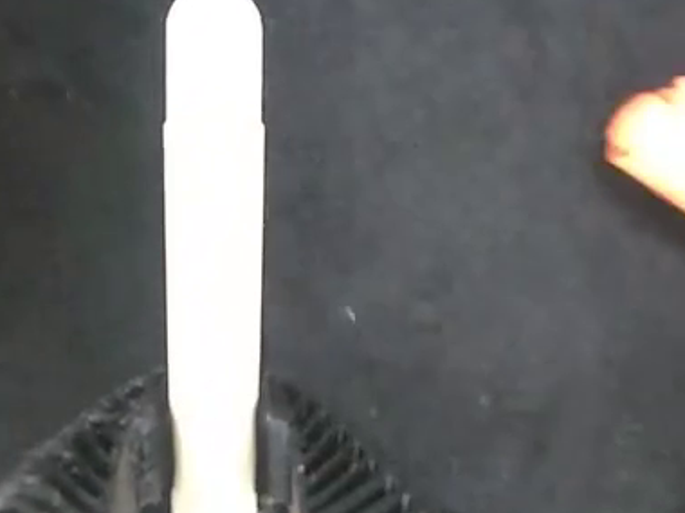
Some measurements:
- Determine whether the slim white stick @ (215,198) is positioned at a distance of less than 20 centimetres from the camera.
- yes
- Depth of the spot at (646,472) from the viewer? No need to be exact. Reply in plain English.
- Close to 15 centimetres.
- how about the spot at (682,168), is it farther than 30 centimetres from the camera
- no
- Can you estimate how far the spot at (646,472) is from the slim white stick @ (215,198)? No need to be exact. Reply in plain English.
- The distance is about 9 centimetres.
- Give me the range from the camera to the spot at (347,63). No need to be exact. Reply in plain English.
- About 13 centimetres from the camera.
- So how far is the spot at (393,333) from the spot at (682,168)? No need to be exact. Reply in plain English.
- Best guess: 5 centimetres.
- I want to know how far the spot at (525,321) is from the camera. No need to be exact. Reply in plain English.
- Around 14 centimetres.
